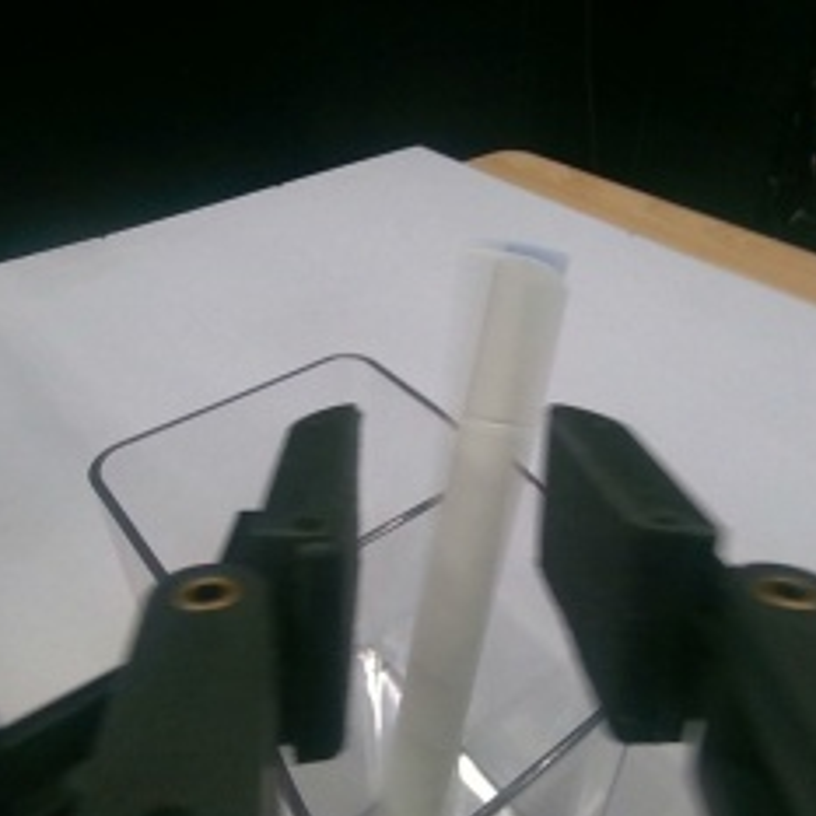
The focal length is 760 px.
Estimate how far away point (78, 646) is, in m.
0.229
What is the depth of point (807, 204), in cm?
174.1
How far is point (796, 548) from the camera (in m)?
0.252
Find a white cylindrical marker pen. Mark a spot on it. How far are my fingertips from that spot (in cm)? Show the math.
Where the fingertips would meet: at (430, 464), depth: about 11.2 cm
White cylindrical marker pen: at (485, 527), depth: about 11.2 cm
Ahead = object depth - fingertip depth = 11.2 - 11.2 = 0.0 cm
Right of the fingertips: about 0.8 cm
Down from the fingertips: about 0.9 cm
Distance = sqrt(ahead^2 + right^2 + down^2) = sqrt(0.0^2 + 0.8^2 + 0.9^2) = 1.2 cm
